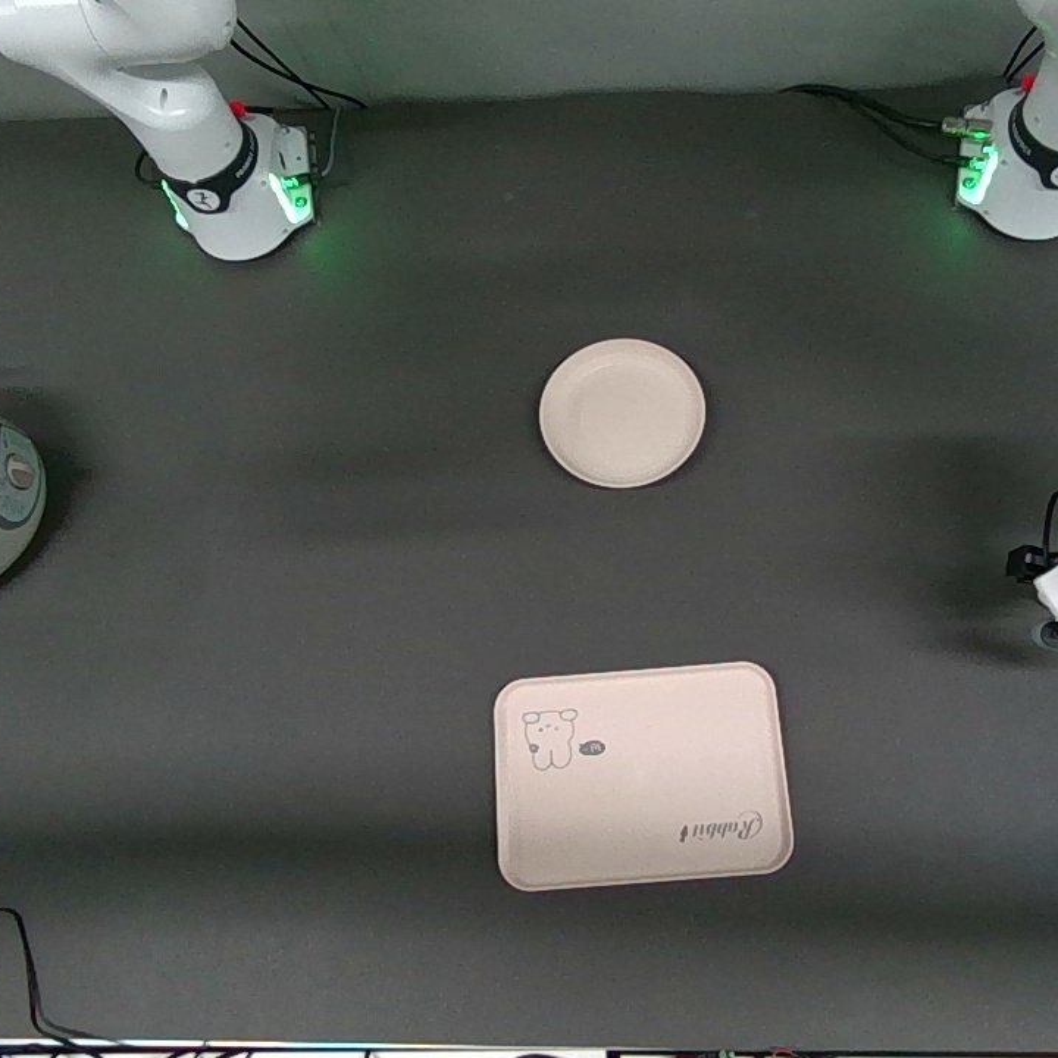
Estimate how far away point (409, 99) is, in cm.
135.2
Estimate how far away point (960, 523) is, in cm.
109.4
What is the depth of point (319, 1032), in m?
0.944
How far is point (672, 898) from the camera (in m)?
0.973
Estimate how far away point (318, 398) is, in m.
1.190
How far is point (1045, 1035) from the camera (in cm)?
91.3
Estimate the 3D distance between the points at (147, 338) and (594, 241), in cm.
58.8
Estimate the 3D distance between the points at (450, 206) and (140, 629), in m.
0.662
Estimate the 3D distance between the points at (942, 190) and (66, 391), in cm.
115.5
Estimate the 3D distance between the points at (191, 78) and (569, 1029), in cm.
108.3
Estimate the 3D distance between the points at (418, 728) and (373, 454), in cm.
33.8
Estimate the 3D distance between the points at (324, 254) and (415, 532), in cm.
42.1
